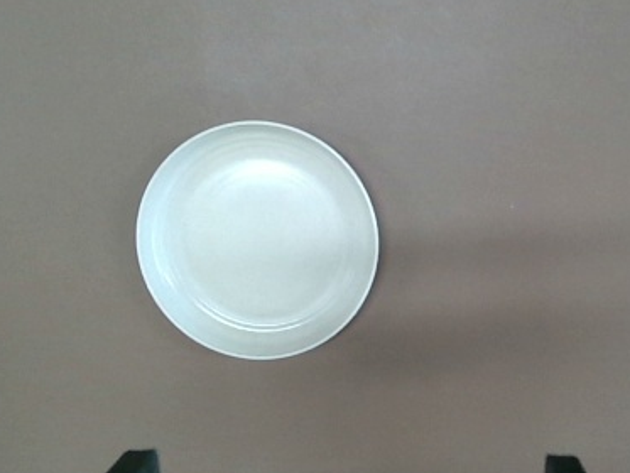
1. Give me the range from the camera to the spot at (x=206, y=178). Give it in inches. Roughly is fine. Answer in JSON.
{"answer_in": 22}
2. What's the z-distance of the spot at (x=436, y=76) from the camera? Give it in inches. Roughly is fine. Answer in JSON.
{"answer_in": 21}
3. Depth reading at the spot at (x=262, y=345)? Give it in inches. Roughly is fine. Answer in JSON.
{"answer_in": 22}
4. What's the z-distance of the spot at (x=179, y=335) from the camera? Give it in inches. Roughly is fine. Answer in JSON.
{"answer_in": 23}
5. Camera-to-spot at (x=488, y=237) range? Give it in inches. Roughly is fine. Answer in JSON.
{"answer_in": 21}
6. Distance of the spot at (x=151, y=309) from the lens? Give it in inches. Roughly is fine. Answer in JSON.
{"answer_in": 23}
